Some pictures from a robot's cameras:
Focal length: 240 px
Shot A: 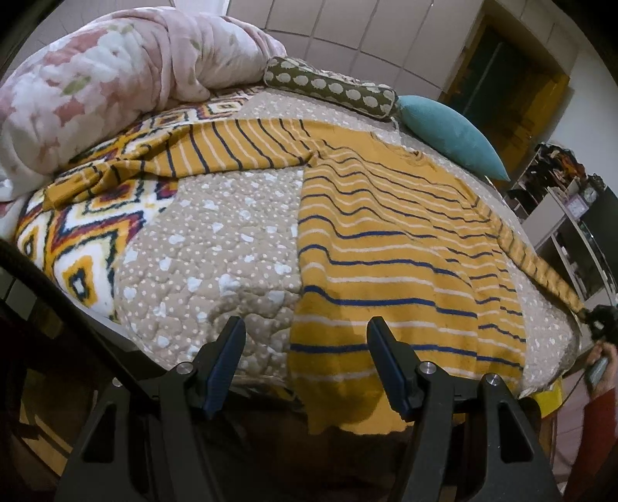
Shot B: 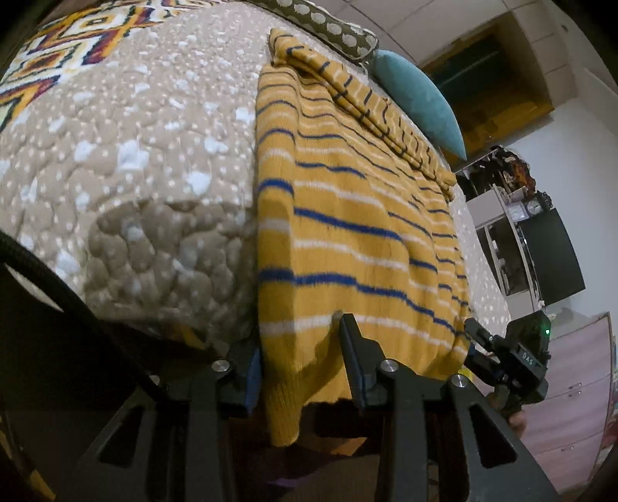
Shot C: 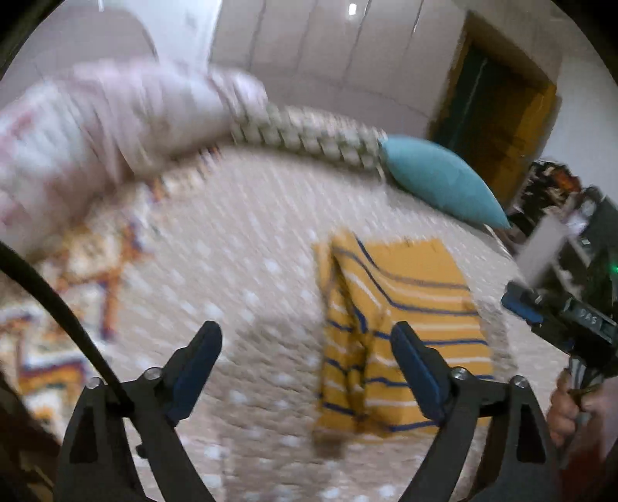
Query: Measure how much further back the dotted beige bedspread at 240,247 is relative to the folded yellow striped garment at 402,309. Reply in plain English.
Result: The dotted beige bedspread at 240,247 is farther by 86mm.
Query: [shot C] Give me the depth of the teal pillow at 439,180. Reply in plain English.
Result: The depth is 505mm.
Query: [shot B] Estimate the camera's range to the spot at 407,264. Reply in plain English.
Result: Approximately 166mm.
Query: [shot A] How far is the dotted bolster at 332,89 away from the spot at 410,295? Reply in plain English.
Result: About 625mm.
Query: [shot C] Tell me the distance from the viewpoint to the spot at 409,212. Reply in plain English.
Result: 505mm, roughly.
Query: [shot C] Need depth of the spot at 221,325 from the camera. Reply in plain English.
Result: The camera is 221mm from the spot at 221,325.
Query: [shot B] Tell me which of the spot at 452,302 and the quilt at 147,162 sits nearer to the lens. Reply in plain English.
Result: That's the quilt at 147,162.
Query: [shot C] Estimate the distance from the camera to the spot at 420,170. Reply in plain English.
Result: Looks like 501mm.
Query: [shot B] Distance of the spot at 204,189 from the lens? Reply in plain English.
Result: The spot at 204,189 sits about 102mm away.
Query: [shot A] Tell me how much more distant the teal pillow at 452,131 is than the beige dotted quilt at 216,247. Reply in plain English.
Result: The gap is 340mm.
